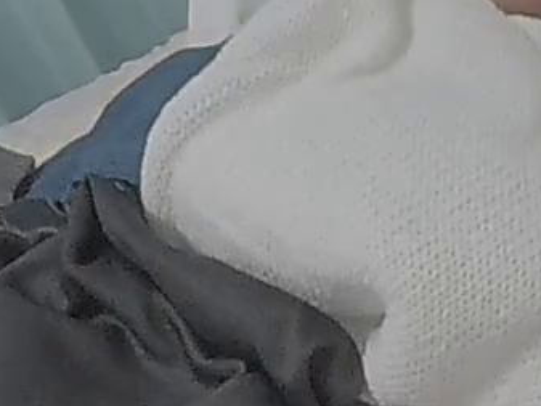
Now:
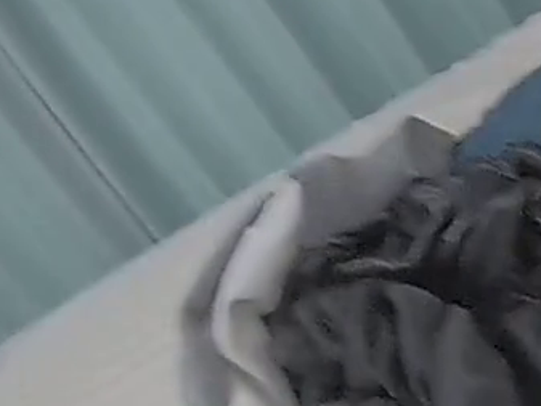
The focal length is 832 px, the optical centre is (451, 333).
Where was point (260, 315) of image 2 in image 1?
out of view
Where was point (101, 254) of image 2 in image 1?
out of view
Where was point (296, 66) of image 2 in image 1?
out of view
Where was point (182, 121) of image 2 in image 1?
out of view
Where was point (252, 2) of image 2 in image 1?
out of view
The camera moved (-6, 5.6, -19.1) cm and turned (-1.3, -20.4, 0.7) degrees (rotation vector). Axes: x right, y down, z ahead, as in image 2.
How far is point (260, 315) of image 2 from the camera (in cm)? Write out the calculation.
Same point in image 1: out of view, so can't triangulate
Estimated depth ≈ 48.8 cm
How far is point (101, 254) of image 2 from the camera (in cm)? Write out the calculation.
Same point in image 1: out of view, so can't triangulate
Estimated depth ≈ 201.3 cm
